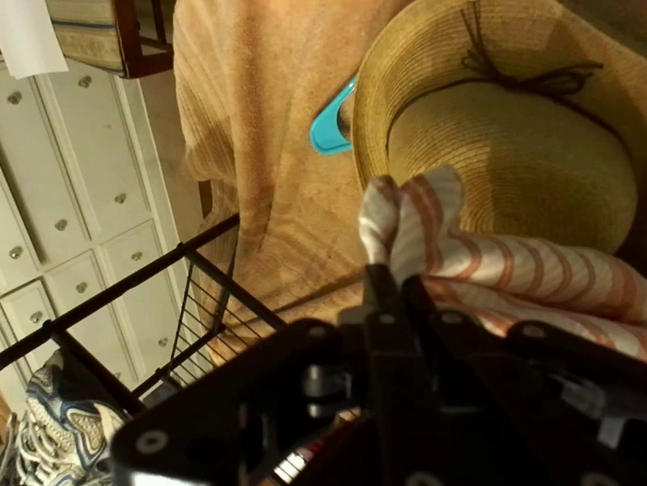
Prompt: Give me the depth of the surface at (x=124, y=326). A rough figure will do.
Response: The surface at (x=124, y=326) lies at roughly 73 in from the camera.

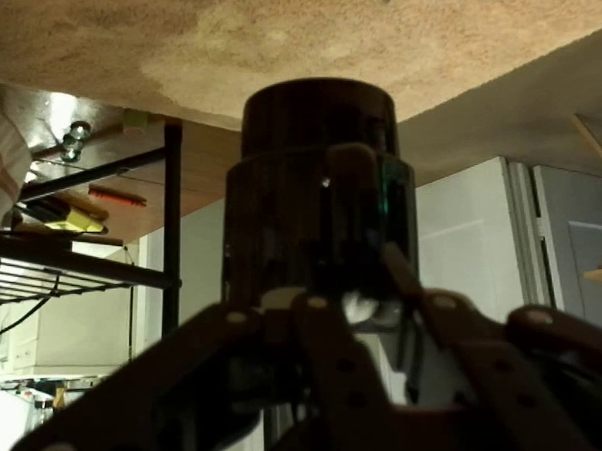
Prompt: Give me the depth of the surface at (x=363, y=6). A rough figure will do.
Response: The surface at (x=363, y=6) lies at roughly 14 in from the camera.

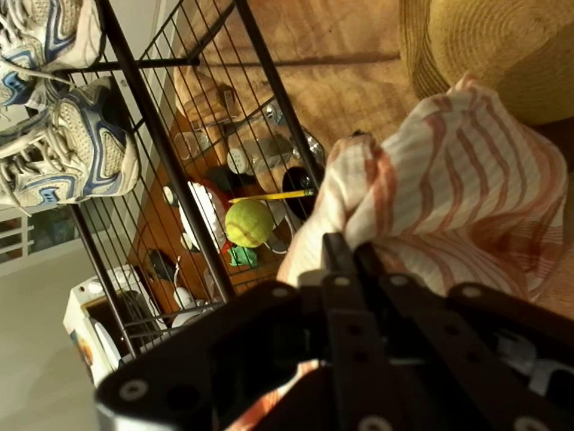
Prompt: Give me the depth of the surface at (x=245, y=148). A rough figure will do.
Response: The surface at (x=245, y=148) lies at roughly 28 in from the camera.

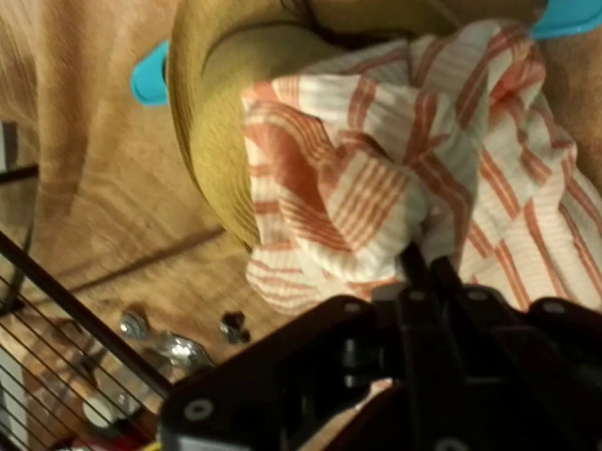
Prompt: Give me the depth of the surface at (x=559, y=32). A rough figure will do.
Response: The surface at (x=559, y=32) lies at roughly 11 in from the camera.

